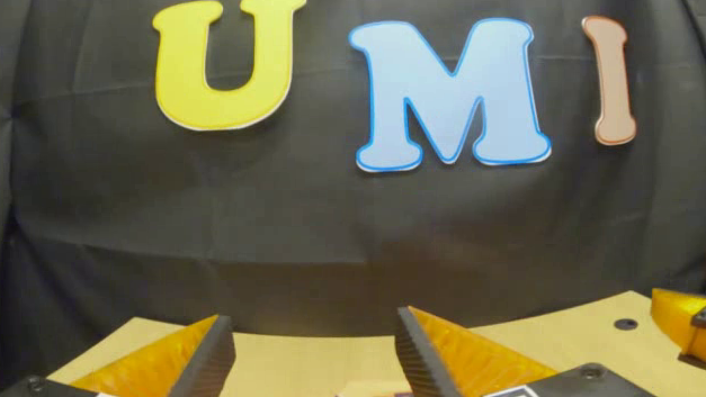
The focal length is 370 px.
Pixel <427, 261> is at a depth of 0.648 metres.
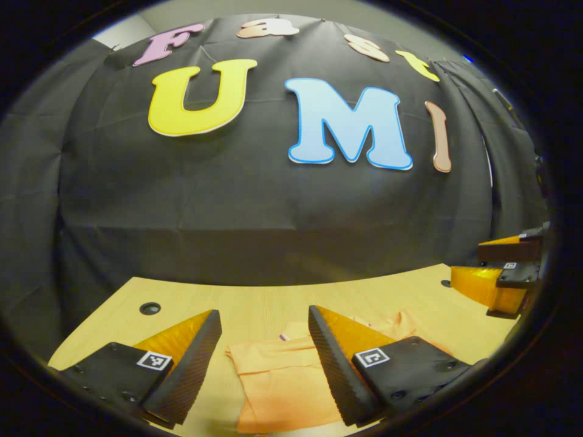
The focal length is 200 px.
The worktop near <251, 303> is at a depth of 0.409 metres.
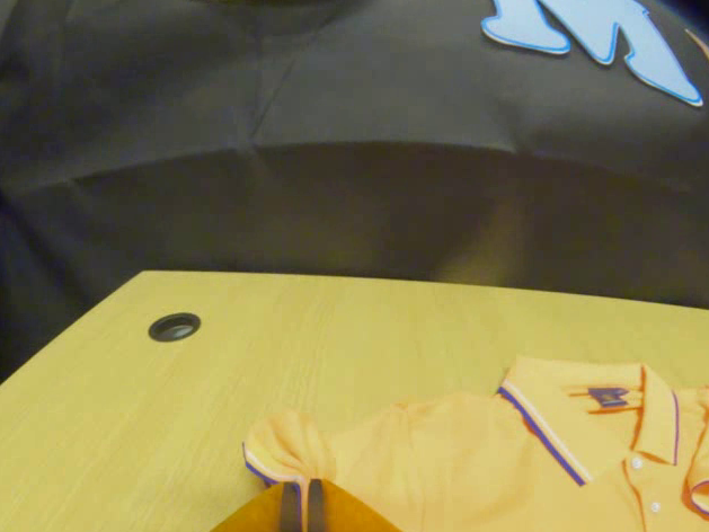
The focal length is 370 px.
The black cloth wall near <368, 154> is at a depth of 0.390 metres.
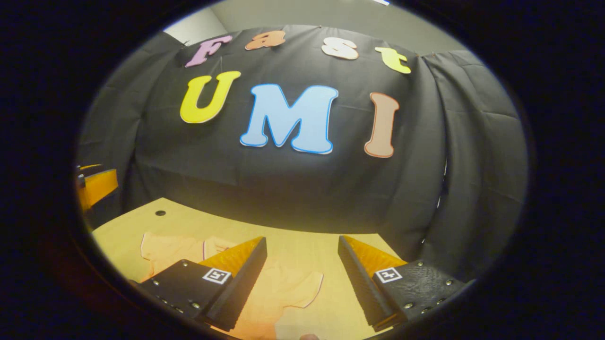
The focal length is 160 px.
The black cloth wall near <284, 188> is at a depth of 0.555 metres.
